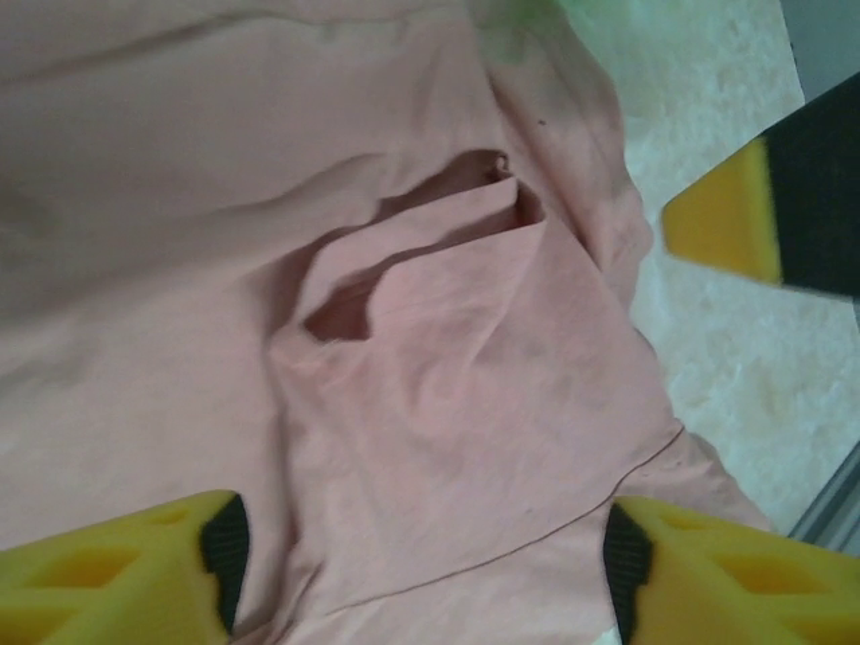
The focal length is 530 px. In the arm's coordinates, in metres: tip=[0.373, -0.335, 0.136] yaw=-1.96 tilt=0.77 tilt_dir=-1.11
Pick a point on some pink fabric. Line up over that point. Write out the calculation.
Pink fabric: pixel (324, 245)
Spot straight below the gripper: (251, 446)
Gap right in the image ≈ 0.025 m
Gap up in the image ≈ 0.077 m
Image right, in the arm's axes = (cos(yaw), sin(yaw)) = (cos(-1.96), sin(-1.96)) = (-0.379, -0.925)
Image up, in the arm's axes = (-sin(yaw), cos(yaw)) = (0.925, -0.379)
Move = gap right × image right + gap up × image up = 0.025 × (-0.379, -0.925) + 0.077 × (0.925, -0.379) = (0.062, -0.052) m
New position = tip + move = (0.373, -0.335) + (0.062, -0.052) = (0.435, -0.387) m
Length of the move = √(0.062² + (-0.052)²) = 0.081 m
Lined up already (within 0.02 m)? 0.081 ≥ 0.02, so no
